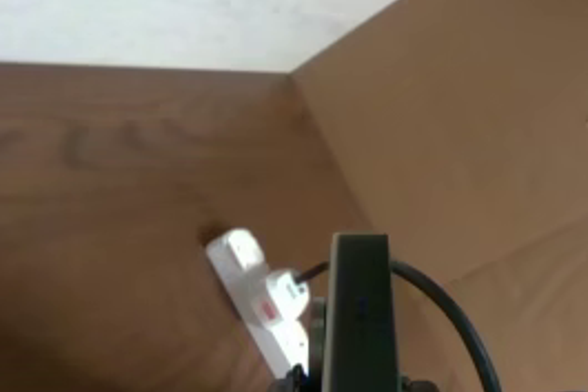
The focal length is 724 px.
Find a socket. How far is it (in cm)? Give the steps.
Location: (256, 282)
Endpoints: (238, 314), (298, 280)
Apparent size = √((298 - 238)² + (314 - 280)²) = 69 px
True size ≈ 6.9 cm
Distance from the camera = focal length · true size / apparent size = 724 · 6.9 / 69 = 72.4 cm
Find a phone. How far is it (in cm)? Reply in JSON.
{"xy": [355, 364], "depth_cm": 8.6}
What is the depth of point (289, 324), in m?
0.735
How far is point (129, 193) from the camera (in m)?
0.672
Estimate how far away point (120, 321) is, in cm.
57.7
